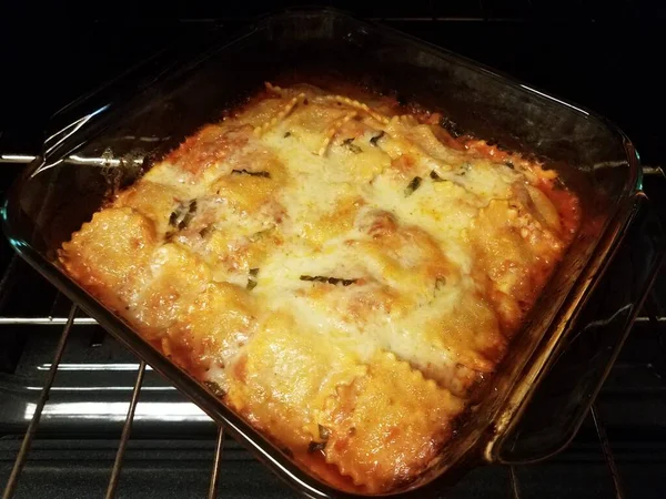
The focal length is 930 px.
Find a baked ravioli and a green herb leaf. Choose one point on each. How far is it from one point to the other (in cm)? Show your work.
Baked ravioli: pixel (330, 271), depth ≈ 45.4 cm
Green herb leaf: pixel (328, 279), depth ≈ 44.8 cm
Difference in the image plane ≈ 0.4 cm
Depth difference = 45.4 − 44.8 = 0.6 cm
Distance = √(difference in the image plane² + depth difference²) = √(0.4² + 0.6²) = 0.7 cm
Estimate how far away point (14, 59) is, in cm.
47.4
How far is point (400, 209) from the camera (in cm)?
48.2
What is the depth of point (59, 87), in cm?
50.1
